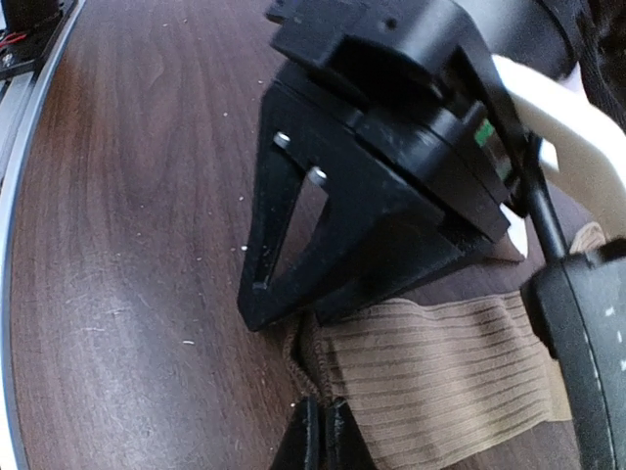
Is the separation between the spot at pixel x=418, y=398 and the camera under 3in? (yes/no) no
closer to camera: the spot at pixel x=244, y=114 or the spot at pixel x=158, y=212? the spot at pixel x=158, y=212
Between the spot at pixel x=333, y=368 and the spot at pixel x=414, y=308, which is nearer the lens? the spot at pixel x=333, y=368
